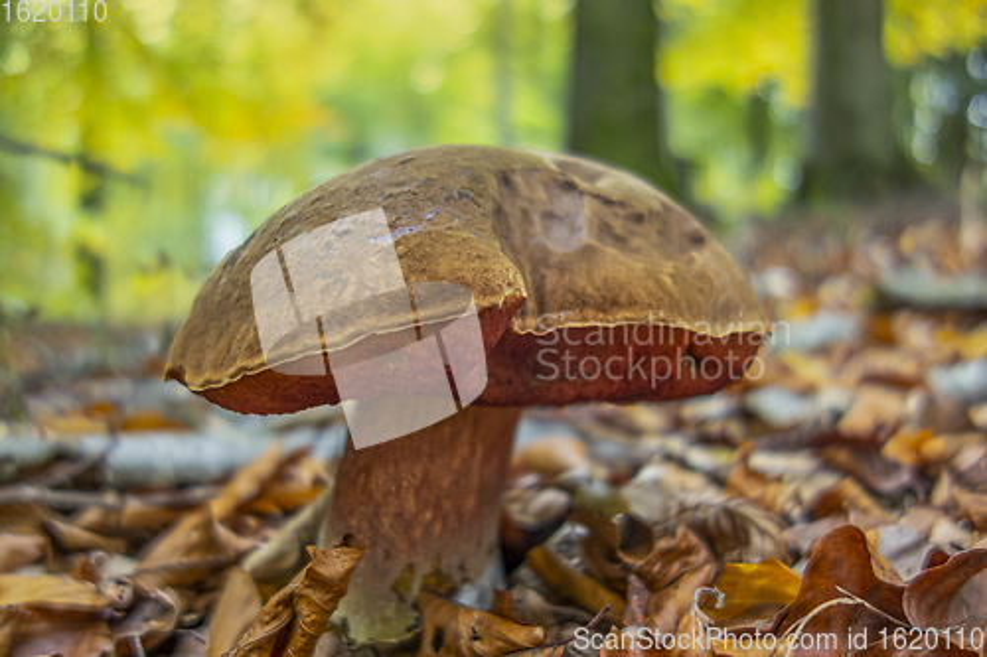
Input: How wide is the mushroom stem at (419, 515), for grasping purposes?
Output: Approx. 4.6 cm.
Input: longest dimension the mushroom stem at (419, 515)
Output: Approx. 7.0 cm.
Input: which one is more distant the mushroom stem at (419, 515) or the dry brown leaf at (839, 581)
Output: The mushroom stem.
